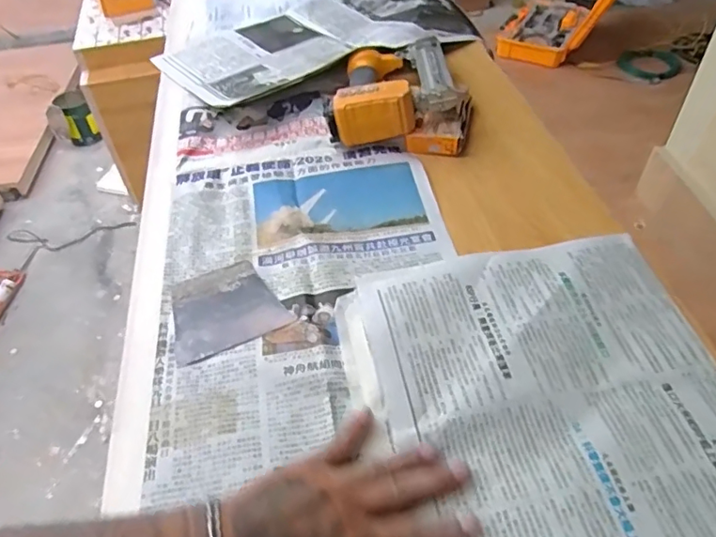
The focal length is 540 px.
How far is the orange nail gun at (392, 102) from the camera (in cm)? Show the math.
Edges: (325, 105), (472, 105)
Actual span ≈ 19.7 cm
Span in the image = 472 - 325 = 147 px
Depth = focal length × actual span / span in the image = 540 × 19.7 / 147 = 72.4 cm
